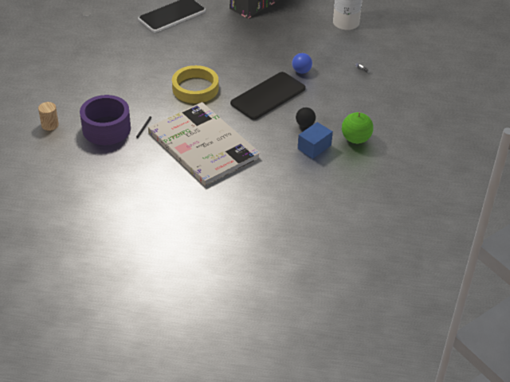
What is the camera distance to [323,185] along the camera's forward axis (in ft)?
5.73

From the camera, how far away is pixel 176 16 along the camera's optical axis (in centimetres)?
211.8

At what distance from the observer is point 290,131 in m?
1.85

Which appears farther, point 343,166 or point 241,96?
point 241,96

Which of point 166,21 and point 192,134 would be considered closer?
point 192,134

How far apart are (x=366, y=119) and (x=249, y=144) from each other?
22.9cm

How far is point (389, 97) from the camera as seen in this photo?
1.94 m

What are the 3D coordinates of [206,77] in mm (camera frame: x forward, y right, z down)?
(1964, -101, -237)

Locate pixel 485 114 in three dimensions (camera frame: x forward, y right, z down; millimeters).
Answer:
(1907, 467, -156)

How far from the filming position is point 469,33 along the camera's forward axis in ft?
6.92

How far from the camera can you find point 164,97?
6.309 feet

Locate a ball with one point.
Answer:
[302, 63]

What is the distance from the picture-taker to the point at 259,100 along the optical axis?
6.263 ft

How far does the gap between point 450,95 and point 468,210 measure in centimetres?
33.3

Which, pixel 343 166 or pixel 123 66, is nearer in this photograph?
pixel 343 166

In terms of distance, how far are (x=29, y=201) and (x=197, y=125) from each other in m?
0.36

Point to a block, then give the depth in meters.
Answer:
[315,140], 1.782 meters

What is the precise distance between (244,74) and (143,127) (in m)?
0.27

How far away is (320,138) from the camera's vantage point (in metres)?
1.79
